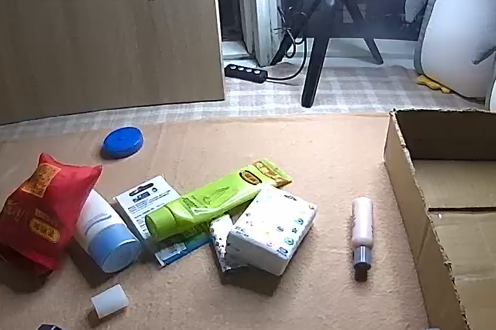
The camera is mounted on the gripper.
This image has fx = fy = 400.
After trading the spots of the white tissue pack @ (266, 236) and the red pouch, which way would the white tissue pack have moved in the picture, left or right?
Left.

Suppose the image were accidentally flipped top-to-bottom. On which side of centre would the small white cap @ (111, 301) then be, right or left?
Left.

Which way in the image would the small white cap @ (111, 301) need to slide to cover the white tissue pack, right or left?
Right.

Which side of centre would the red pouch appear on in a copy of this photo wrongly mirrored left-to-right once, right or left?
Right.

If a loop walks image rows from top to bottom, which of the white tissue pack or the small white cap @ (111, 301) does it hit first?
The white tissue pack.

